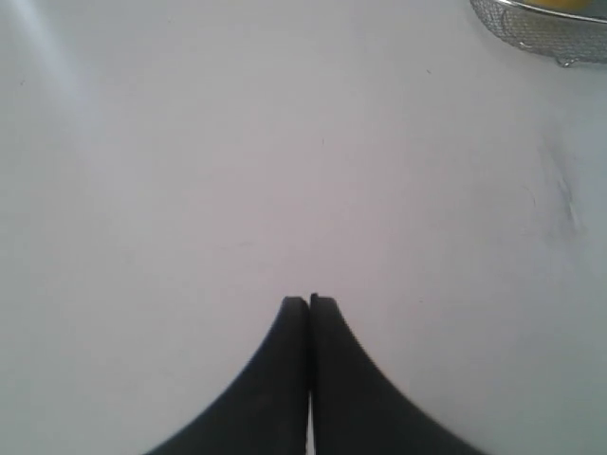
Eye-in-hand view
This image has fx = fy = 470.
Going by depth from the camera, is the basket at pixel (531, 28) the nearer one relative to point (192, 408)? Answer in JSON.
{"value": false}
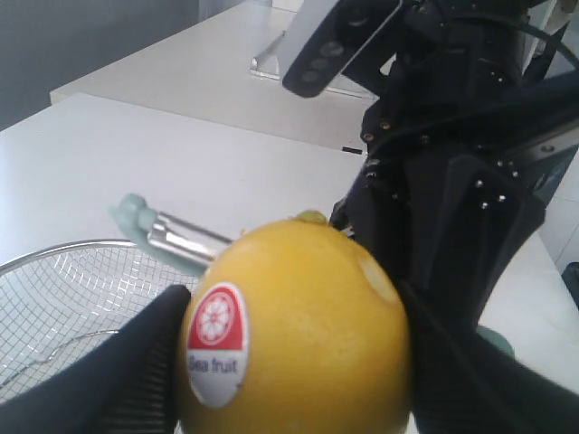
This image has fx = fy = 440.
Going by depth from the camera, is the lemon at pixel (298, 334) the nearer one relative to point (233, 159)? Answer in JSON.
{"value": true}
